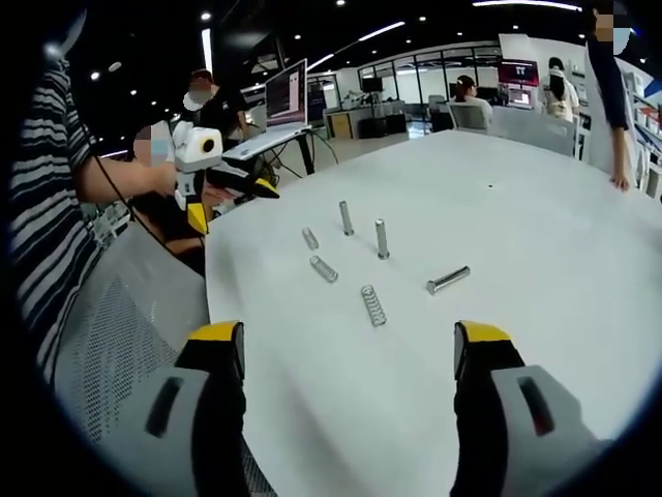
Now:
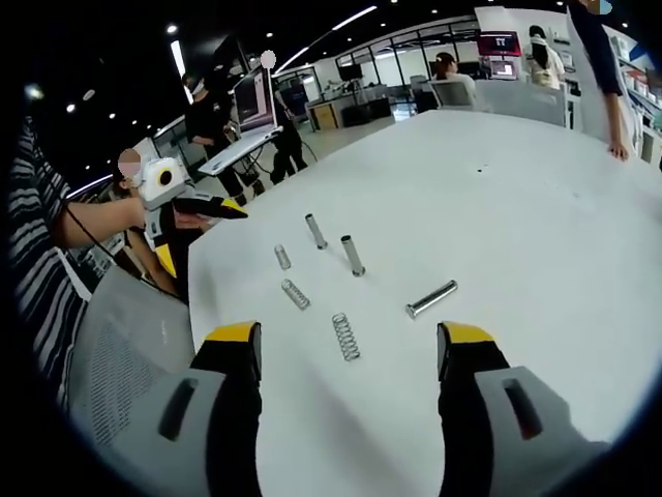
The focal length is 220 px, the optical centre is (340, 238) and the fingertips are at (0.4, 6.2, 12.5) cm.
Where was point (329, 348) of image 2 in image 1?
[357, 315]
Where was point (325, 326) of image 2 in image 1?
[353, 297]
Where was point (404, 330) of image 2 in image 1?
[425, 304]
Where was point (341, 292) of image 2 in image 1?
[367, 271]
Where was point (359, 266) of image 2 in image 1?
[385, 250]
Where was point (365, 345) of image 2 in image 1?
[390, 314]
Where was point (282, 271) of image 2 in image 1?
[310, 251]
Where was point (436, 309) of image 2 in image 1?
[452, 288]
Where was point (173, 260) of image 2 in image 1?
[205, 220]
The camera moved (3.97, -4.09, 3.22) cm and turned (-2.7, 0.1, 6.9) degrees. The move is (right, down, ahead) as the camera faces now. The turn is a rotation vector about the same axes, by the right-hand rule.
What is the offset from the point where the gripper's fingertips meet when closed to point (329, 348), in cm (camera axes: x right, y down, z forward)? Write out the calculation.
In image 1: (357, 315)
Lens distortion: too large to triangulate
Depth: about 20.7 cm
Right of the camera: about -1.2 cm
Down from the camera: about 11.4 cm
Offset = (right, down, depth) - fingertips = (-1.2, 11.4, 20.7) - (0.4, 6.2, 12.5) = (-1.6, 5.2, 8.2) cm
Would the fingertips close on that exact spot? no
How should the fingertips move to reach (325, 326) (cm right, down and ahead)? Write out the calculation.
In image 1: (353, 297)
Lens distortion: too large to triangulate
Depth: about 23.1 cm
Right of the camera: about -1.7 cm
Down from the camera: about 9.8 cm
Offset = (right, down, depth) - fingertips = (-1.7, 9.8, 23.1) - (0.4, 6.2, 12.5) = (-2.1, 3.6, 10.6) cm
Would the fingertips close on that exact spot? no
